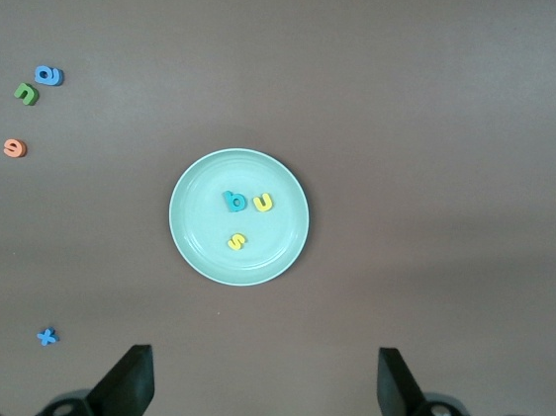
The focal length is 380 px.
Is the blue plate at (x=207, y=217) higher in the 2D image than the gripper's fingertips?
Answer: Yes.
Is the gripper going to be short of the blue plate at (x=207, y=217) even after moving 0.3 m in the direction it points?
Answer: Yes.
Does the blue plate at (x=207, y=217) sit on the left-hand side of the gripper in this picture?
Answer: Yes.
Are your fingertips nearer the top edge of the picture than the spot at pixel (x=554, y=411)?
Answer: Yes.
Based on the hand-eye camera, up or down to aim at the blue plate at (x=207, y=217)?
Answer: up
